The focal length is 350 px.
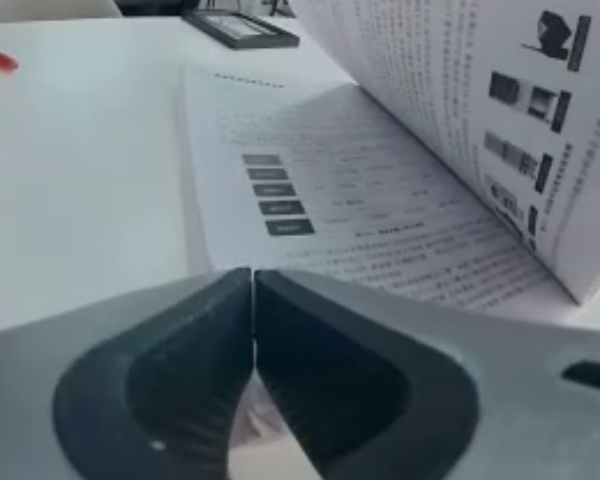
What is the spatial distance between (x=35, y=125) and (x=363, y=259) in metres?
0.208

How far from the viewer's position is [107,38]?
0.986 ft

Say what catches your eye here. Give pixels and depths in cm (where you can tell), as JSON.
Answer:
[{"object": "flat page", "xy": [351, 204], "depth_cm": 18.8}, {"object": "curve", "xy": [495, 93]}]

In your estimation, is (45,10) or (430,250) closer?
(430,250)

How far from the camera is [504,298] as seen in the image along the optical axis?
164mm

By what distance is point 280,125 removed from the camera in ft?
0.744

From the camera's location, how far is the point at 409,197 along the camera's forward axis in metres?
0.205

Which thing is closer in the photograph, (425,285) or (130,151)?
(425,285)

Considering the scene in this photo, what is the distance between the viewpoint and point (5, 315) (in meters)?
0.109

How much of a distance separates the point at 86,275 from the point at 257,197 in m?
0.085

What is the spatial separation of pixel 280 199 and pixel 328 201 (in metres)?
0.026

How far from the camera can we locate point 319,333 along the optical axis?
0.287ft

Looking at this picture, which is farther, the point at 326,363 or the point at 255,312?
the point at 255,312

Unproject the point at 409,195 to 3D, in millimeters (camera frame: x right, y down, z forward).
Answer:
(64, -24, 207)

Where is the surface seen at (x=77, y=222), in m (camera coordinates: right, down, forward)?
(-0.101, -0.002, 0.145)

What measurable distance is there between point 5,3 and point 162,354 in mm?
738

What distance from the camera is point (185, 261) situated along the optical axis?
152 millimetres

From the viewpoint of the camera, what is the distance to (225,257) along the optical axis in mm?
140
